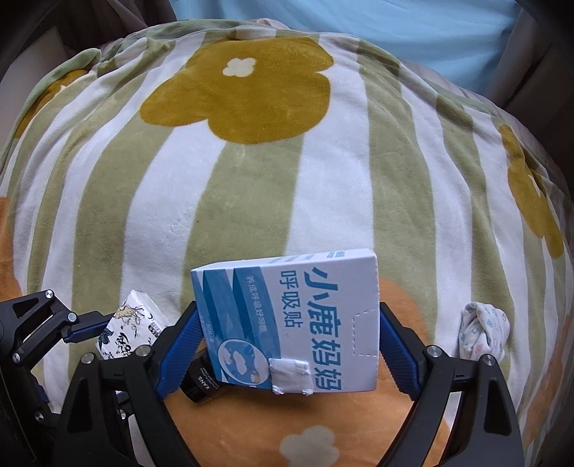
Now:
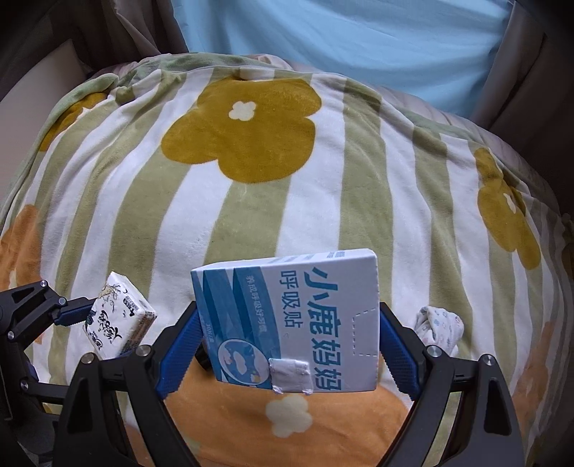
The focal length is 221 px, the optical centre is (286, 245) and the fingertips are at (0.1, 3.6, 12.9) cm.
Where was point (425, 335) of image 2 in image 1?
[478, 339]
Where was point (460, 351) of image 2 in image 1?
[502, 354]
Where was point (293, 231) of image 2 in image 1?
[312, 203]
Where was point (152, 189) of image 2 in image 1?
[124, 159]
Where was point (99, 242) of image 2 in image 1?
[64, 232]
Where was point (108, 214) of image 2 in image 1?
[73, 196]
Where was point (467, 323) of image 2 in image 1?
[510, 321]
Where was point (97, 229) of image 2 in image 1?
[63, 215]
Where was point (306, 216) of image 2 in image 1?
[328, 184]
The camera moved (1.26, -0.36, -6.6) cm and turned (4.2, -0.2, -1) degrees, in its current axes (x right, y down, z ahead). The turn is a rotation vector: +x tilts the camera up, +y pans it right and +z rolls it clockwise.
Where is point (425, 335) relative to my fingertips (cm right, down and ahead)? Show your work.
In image 1: (478, 339)
Lens distortion: too large to triangulate
Depth ≈ 16.7 cm
Right of the camera ≈ 13.2 cm
Down from the camera ≈ 8.6 cm
Offset = (right, down, depth) − fingertips = (13.2, 8.6, 16.7) − (0.1, 3.6, 12.9) = (13.1, 5.0, 3.8) cm
Is that point where the fingertips would close? no
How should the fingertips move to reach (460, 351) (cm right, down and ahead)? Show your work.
In image 1: (502, 354)
Lens distortion: too large to triangulate
Depth ≈ 17.8 cm
Right of the camera ≈ 20.7 cm
Down from the camera ≈ 12.6 cm
Offset = (right, down, depth) − fingertips = (20.7, 12.6, 17.8) − (0.1, 3.6, 12.9) = (20.6, 9.0, 4.9) cm
Is that point where the fingertips would close? no
